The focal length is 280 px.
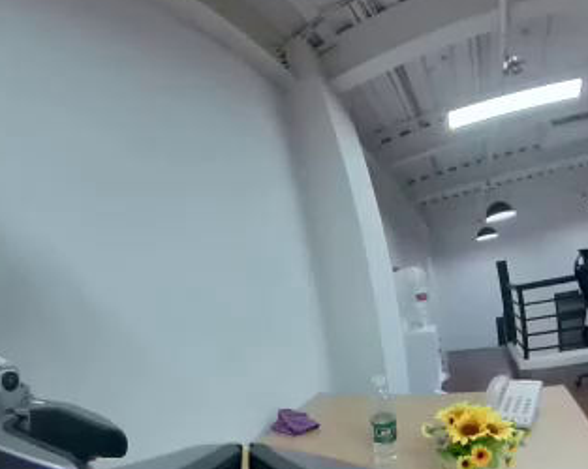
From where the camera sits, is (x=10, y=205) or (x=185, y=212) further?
(x=185, y=212)

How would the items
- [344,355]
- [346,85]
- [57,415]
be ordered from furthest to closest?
[346,85]
[344,355]
[57,415]

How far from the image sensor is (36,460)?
0.300ft

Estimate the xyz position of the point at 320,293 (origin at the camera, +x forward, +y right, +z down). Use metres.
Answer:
(1.481, 0.143, 0.307)

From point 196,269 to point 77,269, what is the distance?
361 millimetres

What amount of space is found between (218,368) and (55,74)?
3.339 feet

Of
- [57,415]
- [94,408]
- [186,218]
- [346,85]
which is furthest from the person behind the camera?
[346,85]

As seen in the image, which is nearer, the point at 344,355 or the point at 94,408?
the point at 94,408

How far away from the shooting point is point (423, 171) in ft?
15.38

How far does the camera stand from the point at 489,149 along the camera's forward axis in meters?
4.07

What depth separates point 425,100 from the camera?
2916 millimetres

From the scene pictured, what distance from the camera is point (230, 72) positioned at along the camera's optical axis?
141.5 centimetres

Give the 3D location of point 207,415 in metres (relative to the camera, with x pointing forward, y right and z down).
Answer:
(0.683, -0.246, 0.524)

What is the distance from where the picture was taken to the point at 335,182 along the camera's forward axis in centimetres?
164.1

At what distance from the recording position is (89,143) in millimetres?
664

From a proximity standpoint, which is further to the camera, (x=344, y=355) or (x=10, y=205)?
(x=344, y=355)

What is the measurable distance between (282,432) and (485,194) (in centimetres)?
618.1

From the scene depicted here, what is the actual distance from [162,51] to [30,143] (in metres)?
0.73

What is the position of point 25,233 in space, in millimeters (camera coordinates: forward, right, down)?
(460, -569, -38)

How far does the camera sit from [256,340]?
0.97 m

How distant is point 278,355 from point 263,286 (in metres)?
0.29

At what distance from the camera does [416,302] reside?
2.03 m

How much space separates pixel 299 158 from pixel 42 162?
1383 millimetres
